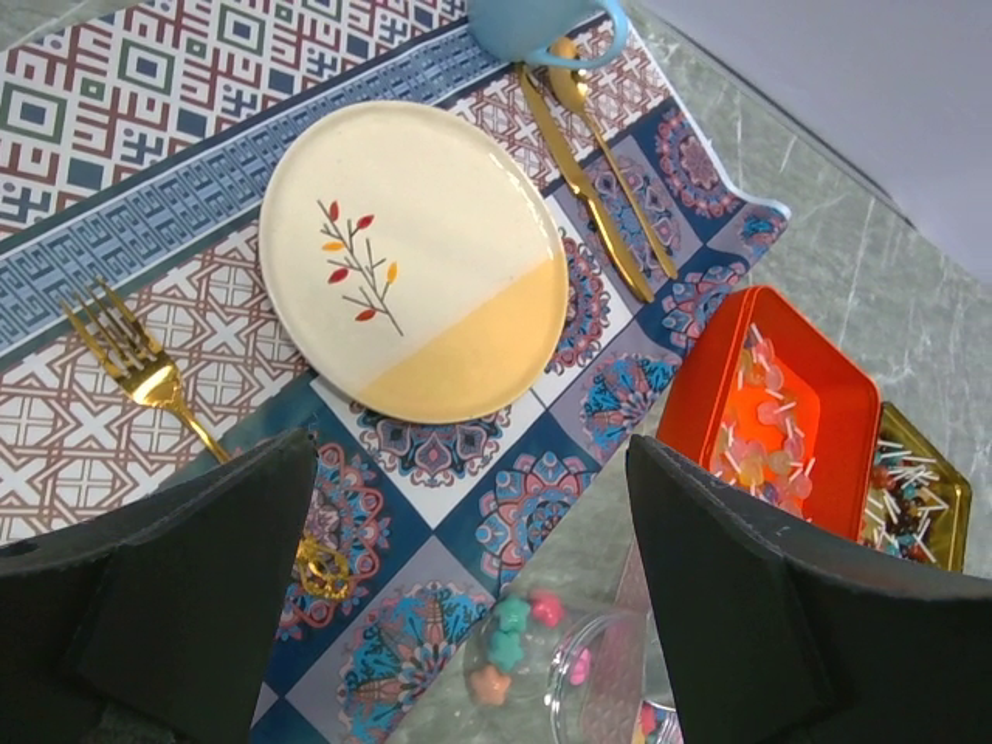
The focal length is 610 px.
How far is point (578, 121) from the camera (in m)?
0.483
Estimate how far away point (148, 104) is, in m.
0.323
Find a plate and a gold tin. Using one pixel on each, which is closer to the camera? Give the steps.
Plate: pixel (414, 270), depth ≈ 38.0 cm
Gold tin: pixel (949, 530), depth ≈ 60.3 cm
Comparison: 38.0 < 60.3
Closer to the camera: plate
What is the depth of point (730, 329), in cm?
46.7
